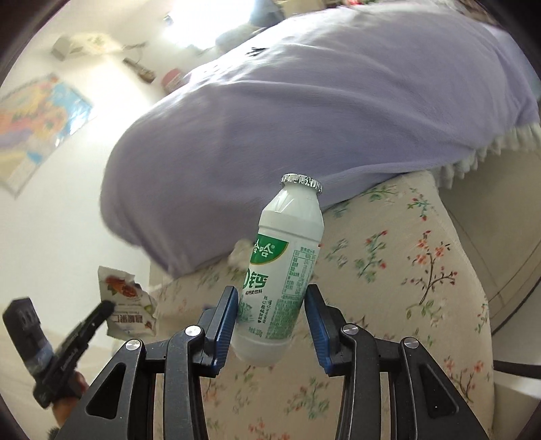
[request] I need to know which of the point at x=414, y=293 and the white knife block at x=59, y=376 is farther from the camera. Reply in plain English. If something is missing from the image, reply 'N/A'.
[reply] N/A
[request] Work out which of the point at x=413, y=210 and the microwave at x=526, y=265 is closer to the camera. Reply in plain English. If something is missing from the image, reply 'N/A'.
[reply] N/A
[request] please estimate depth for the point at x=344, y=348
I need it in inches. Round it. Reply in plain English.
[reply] 3 in, roughly.
